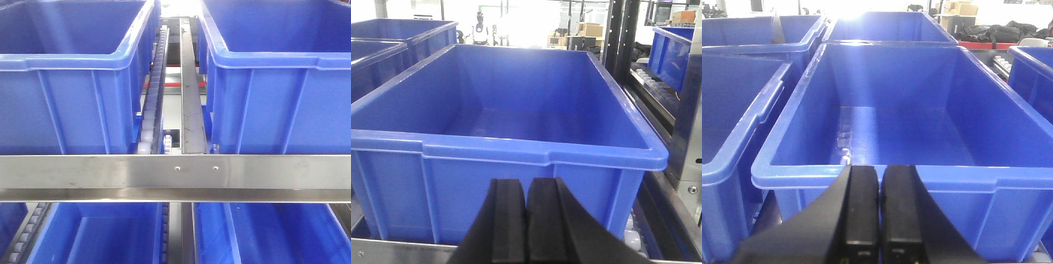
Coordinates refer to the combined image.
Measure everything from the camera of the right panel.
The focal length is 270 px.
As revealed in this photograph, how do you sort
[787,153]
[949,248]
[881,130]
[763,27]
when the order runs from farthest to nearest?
[763,27] > [881,130] > [787,153] > [949,248]

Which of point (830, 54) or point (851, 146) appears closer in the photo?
point (851, 146)

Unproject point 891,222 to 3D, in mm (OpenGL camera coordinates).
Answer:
(6, -31, -81)

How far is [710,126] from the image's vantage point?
0.606 metres

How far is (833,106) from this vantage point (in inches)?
26.86

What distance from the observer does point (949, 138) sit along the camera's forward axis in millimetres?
613

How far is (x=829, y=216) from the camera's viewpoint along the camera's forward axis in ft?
0.254

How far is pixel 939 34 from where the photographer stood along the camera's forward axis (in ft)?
2.612

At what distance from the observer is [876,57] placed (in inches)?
26.16

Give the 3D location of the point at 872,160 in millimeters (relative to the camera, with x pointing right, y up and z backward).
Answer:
(3, -81, -544)

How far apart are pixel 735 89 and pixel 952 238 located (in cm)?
58.9

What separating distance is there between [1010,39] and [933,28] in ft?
6.369

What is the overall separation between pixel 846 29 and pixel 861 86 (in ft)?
1.266

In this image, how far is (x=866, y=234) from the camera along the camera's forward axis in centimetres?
8.0

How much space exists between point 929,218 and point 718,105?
0.609 m

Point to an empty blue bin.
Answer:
(883, 174)

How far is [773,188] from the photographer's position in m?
0.260

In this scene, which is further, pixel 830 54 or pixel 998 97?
pixel 830 54
